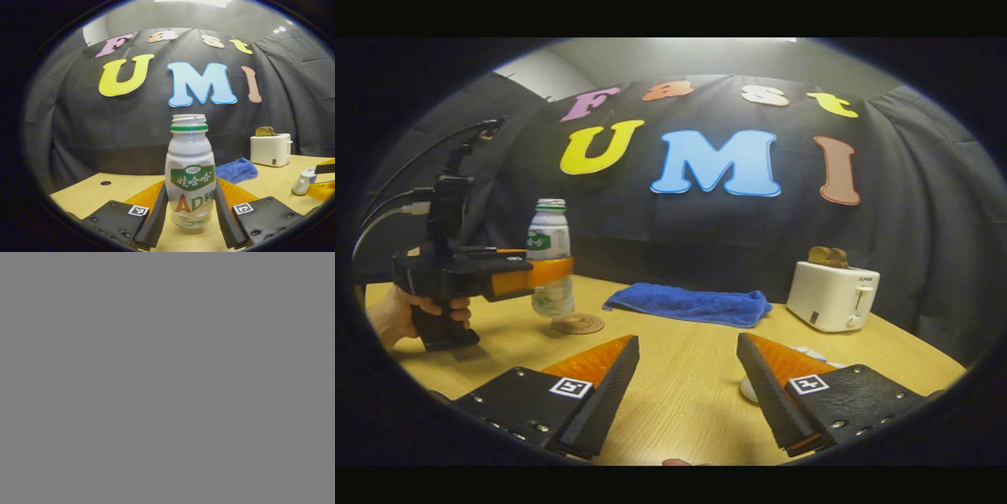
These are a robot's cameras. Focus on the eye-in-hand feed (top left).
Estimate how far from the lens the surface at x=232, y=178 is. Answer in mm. 317 mm
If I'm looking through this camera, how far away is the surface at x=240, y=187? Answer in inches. 10.2 in
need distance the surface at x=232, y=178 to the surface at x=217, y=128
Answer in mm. 307 mm
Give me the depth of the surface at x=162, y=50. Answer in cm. 58.2 cm
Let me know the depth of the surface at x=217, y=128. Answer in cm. 53.8 cm
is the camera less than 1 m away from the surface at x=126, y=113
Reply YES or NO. YES
